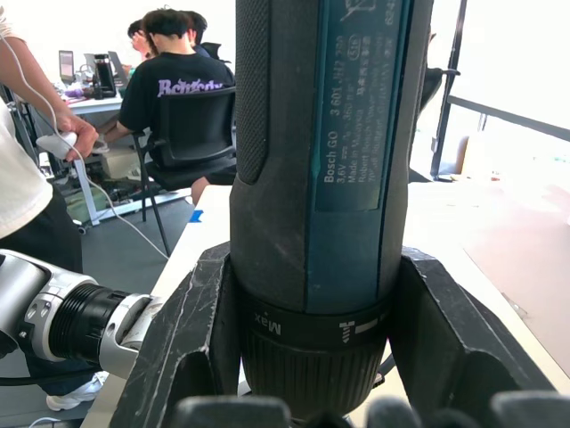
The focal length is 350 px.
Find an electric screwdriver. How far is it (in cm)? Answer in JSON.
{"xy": [329, 70], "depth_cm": 5.6}
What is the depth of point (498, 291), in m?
0.39
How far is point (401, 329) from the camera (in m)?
0.08
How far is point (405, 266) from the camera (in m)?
0.08
